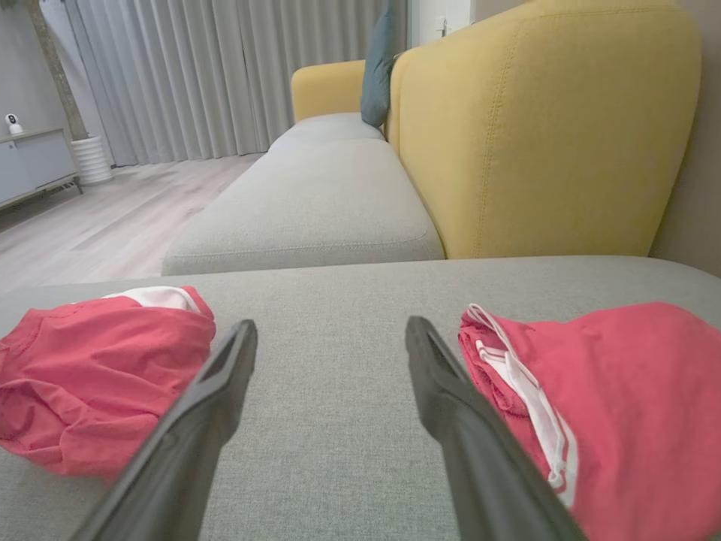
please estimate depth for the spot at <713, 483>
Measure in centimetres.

20.0 cm.

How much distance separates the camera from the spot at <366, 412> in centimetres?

26.8 cm.

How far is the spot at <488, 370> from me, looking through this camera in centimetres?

27.9 cm.

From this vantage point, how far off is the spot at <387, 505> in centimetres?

21.2 cm.

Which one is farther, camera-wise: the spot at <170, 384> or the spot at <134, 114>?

The spot at <134, 114>.

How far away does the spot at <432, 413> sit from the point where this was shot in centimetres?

8.4 cm.

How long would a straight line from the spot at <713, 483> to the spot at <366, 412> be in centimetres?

20.1 cm.

